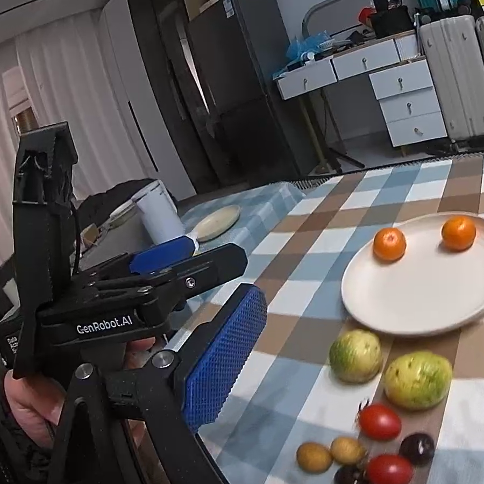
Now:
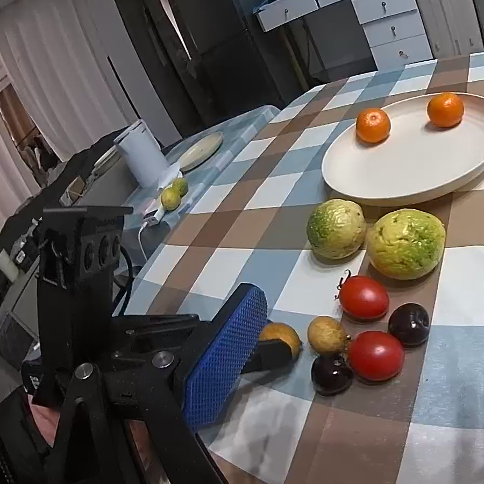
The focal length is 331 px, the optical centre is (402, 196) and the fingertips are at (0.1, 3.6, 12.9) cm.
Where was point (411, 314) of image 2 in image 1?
[420, 441]
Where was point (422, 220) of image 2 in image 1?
[433, 365]
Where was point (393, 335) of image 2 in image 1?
[404, 456]
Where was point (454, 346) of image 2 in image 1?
[455, 465]
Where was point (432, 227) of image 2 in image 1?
[441, 371]
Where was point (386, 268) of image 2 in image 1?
[399, 402]
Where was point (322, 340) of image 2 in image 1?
[344, 456]
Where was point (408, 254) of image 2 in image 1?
[420, 394]
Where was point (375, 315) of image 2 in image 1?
[388, 437]
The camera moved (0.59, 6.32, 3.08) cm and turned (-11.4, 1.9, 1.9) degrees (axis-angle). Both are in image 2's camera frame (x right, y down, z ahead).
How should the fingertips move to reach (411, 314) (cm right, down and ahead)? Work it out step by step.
In image 1: (420, 441)
Lens distortion: too large to triangulate
Depth ≈ 18.8 cm
Right of the camera ≈ 0.5 cm
Down from the camera ≈ 7.0 cm
Offset = (right, down, depth) - fingertips = (0.5, 7.0, 18.8) - (0.1, 3.6, 12.9) = (0.4, 3.4, 5.9) cm
Between the fingers? no
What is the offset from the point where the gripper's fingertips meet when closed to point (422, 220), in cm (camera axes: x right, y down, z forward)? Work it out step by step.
In image 1: (433, 365)
Lens distortion: too large to triangulate
Depth ≈ 21.5 cm
Right of the camera = (x - centre x) * depth / focal length = (422 - 402) * 21.5 / 331 = 1.3 cm
Down from the camera = (y - centre y) * depth / focal length = (220 - 196) * 21.5 / 331 = 1.6 cm
Offset = (right, down, depth) - fingertips = (1.3, 1.6, 21.5) - (0.1, 3.6, 12.9) = (1.2, -2.0, 8.6) cm
Between the fingers? no
